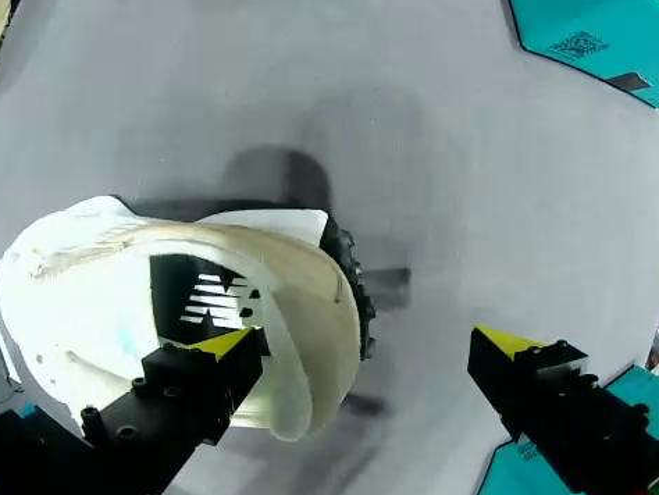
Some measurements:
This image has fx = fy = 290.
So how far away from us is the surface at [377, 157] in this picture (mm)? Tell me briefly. The camera depth at the surface at [377, 157] is 176 millimeters.
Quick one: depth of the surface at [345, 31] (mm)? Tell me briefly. The surface at [345, 31] is at a depth of 160 millimeters.
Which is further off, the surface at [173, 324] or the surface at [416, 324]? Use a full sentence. Of the two, the surface at [173, 324] and the surface at [416, 324], the farther is the surface at [416, 324].
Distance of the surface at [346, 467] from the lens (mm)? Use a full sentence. The camera is separated from the surface at [346, 467] by 221 millimeters.
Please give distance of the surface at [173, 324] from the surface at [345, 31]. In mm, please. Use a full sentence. From the surface at [173, 324] to the surface at [345, 31] it is 213 millimeters.
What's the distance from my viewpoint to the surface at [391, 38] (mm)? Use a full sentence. Relative to the camera, the surface at [391, 38] sits at a depth of 162 millimeters.
